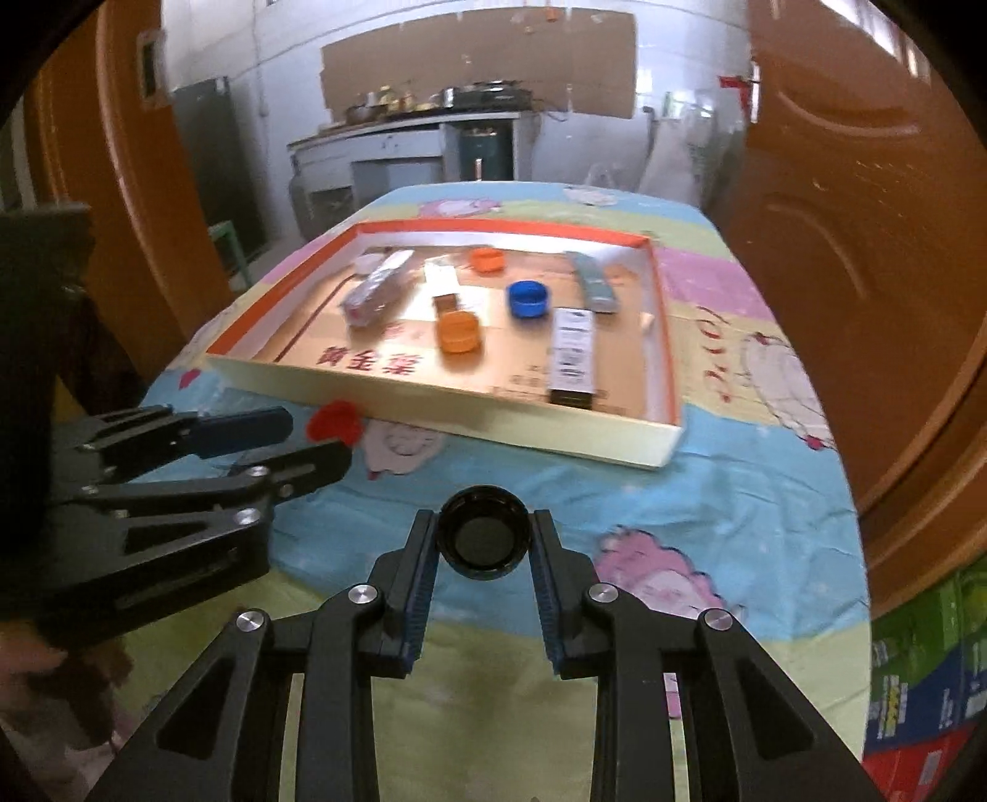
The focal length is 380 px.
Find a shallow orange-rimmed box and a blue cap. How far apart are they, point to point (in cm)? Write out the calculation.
Shallow orange-rimmed box: at (409, 382), depth: about 17.4 cm
Blue cap: at (525, 296), depth: about 25.7 cm
Gap in the image plane: about 9.4 cm
Depth gap = 25.7 - 17.4 = 8.3 cm
Total distance = sqrt(gap in the image plane^2 + depth gap^2) = sqrt(9.4^2 + 8.3^2) = 12.5 cm
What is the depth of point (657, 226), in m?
0.402
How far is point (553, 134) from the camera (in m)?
1.505
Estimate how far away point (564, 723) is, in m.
0.102
